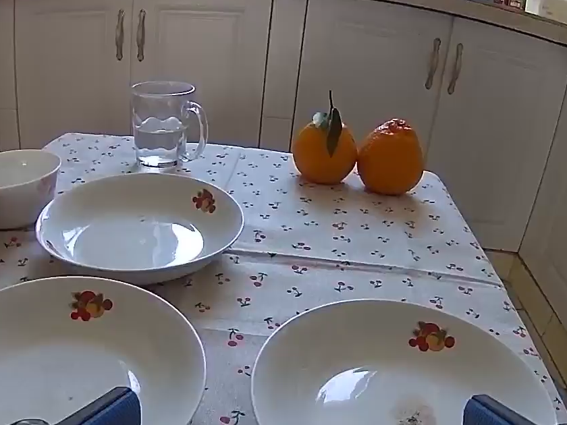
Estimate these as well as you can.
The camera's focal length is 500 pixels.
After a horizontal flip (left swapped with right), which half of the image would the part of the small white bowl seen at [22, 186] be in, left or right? Right
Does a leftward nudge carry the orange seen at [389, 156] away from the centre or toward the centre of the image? Toward the centre
